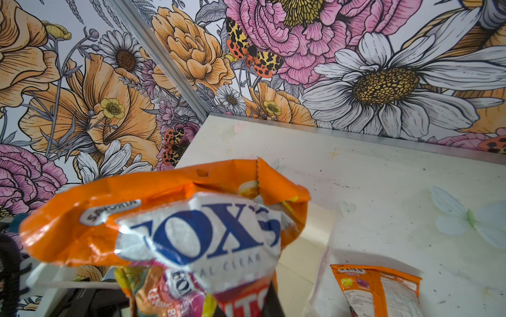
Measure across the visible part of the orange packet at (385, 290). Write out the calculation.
Actual span ≈ 12.2 cm
Opposite edges: (342, 290), (419, 290)
Span in pixels = 419 - 342 = 77 px
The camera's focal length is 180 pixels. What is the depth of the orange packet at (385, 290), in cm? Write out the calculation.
Distance from the camera = focal length · actual span / span in pixels = 180 · 12.2 / 77 = 28.5 cm
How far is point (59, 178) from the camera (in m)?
0.48
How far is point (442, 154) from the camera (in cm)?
37.0
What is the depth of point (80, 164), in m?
0.51
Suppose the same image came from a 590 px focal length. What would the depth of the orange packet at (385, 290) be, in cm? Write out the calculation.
Distance from the camera = focal length · actual span / span in pixels = 590 · 12.2 / 77 = 93.5 cm
